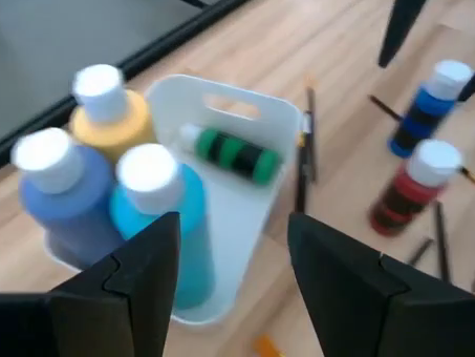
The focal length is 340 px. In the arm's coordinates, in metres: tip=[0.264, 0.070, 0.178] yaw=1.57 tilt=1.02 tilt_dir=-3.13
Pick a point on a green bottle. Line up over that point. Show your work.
Green bottle: pixel (236, 154)
Spot straight below the gripper: (224, 351)
Error right in the picture ≈ 0.016 m
Error up in the picture ≈ 0.158 m
Picture right, in the arm's axes = (cos(yaw), sin(yaw)) = (cos(1.57), sin(1.57)) = (0.001, 1.000)
Picture up, in the arm's axes = (-sin(yaw), cos(yaw)) = (-1.000, 0.001)
Move = error right × picture right + error up × picture up = 0.016 × (0.001, 1.000) + 0.158 × (-1.000, 0.001) = (-0.158, 0.016) m
New position = tip + move = (0.264, 0.070) + (-0.158, 0.016) = (0.106, 0.086) m
Length of the move = √((-0.158)² + 0.016²) = 0.159 m
Already lined up (within 0.02 m)? 0.159 ≥ 0.02, so no
